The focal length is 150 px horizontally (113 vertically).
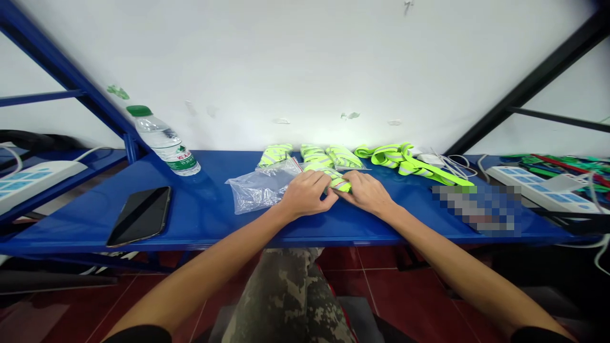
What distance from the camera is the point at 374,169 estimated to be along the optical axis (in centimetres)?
52.6

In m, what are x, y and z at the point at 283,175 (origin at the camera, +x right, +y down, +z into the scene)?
(-0.052, 0.012, 0.365)

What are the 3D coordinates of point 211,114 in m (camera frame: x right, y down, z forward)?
(-0.282, -0.231, 0.456)

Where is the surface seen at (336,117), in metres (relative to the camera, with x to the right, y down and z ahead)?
(0.116, -0.264, 0.550)

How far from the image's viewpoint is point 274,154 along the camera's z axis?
45.4 cm

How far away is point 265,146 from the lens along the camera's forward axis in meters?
0.55

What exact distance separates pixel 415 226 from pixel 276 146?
0.45 metres

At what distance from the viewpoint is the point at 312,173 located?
290 mm

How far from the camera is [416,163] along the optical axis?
458mm

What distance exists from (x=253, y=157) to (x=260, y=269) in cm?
46.0

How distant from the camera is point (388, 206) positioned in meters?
0.30

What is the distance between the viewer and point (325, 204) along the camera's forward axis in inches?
10.96

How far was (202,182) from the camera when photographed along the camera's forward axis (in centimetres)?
47.9

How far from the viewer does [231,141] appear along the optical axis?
0.52 meters

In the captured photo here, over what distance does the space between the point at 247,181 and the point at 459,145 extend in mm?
769
